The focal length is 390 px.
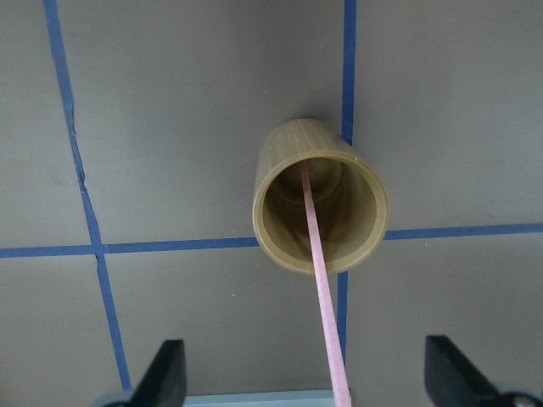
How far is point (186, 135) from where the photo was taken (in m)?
0.35

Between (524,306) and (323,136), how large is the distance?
31.3 centimetres

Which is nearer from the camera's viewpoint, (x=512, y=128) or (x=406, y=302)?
(x=512, y=128)

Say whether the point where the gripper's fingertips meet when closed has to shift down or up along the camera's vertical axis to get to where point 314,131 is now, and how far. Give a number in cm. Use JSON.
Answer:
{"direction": "up", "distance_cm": 10.9}

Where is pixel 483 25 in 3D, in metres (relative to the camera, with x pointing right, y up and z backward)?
(0.170, 0.145, -0.319)

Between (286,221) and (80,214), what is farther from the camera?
(80,214)

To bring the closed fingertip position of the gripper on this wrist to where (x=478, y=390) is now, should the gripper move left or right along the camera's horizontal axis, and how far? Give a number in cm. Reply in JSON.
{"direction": "right", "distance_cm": 4.6}

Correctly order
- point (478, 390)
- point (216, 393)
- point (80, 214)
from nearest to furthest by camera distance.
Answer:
1. point (478, 390)
2. point (80, 214)
3. point (216, 393)

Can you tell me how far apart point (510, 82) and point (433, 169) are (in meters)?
0.09

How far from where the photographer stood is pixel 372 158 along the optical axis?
0.35 m

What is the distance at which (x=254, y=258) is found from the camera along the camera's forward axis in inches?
15.29

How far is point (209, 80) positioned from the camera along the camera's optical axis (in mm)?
331

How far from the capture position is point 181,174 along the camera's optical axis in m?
0.36

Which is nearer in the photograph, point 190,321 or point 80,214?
point 80,214

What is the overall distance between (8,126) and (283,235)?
10.31 inches

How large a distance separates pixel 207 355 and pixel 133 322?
86 mm

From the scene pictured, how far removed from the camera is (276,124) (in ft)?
1.13

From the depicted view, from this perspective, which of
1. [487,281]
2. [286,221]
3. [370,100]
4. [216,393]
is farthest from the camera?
[216,393]

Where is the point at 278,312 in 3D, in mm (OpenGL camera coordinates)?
(6, -113, -411)

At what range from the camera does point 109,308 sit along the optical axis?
1.331 feet

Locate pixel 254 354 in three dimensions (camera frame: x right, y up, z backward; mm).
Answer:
(-20, -164, -429)

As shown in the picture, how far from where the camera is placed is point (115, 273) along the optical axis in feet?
1.29

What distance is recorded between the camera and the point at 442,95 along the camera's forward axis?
1.107 feet

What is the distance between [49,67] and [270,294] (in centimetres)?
28.6

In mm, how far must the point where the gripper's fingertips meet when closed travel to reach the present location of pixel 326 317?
66

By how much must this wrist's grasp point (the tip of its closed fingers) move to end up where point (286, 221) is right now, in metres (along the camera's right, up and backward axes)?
(-0.002, 0.043, -0.147)

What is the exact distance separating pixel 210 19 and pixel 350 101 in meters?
0.13
